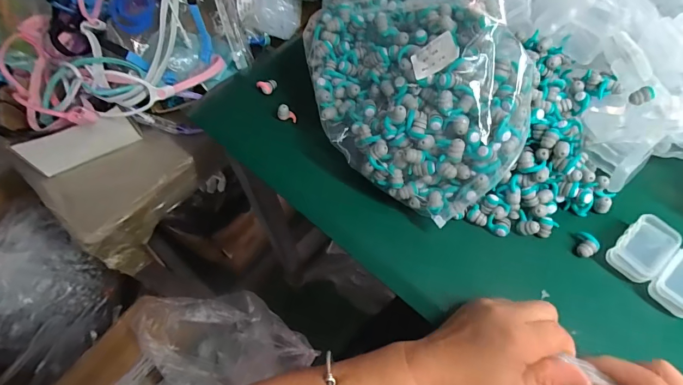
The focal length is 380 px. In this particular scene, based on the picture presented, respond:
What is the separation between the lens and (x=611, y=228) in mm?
361

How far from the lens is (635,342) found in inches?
13.08

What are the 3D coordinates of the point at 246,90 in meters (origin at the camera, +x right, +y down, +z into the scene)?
(-0.118, -0.126, 0.473)

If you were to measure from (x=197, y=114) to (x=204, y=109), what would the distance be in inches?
0.54

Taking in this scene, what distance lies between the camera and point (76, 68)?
0.442m

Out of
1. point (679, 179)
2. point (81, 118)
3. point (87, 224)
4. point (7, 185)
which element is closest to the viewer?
point (679, 179)

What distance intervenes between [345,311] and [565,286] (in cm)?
86.3

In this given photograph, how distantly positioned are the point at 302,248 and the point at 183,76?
0.535 meters

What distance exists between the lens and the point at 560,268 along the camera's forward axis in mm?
358

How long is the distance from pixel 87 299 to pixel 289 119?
732mm

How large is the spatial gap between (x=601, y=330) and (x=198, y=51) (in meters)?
0.572

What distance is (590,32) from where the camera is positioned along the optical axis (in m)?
0.408

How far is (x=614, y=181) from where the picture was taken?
37.2cm

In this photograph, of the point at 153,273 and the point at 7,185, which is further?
the point at 7,185

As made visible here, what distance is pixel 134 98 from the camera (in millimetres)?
467

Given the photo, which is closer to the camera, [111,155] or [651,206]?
[651,206]

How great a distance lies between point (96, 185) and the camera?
20.34 inches

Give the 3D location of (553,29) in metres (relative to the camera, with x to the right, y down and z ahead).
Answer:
(0.222, -0.171, 0.401)

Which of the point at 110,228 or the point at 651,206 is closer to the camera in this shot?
the point at 651,206

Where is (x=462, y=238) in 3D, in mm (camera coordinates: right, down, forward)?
(119, 45, 374)

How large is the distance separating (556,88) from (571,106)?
0.022 m

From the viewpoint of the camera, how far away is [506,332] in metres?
0.262

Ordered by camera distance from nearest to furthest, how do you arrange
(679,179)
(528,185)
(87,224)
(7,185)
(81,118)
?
(528,185) → (679,179) → (81,118) → (87,224) → (7,185)
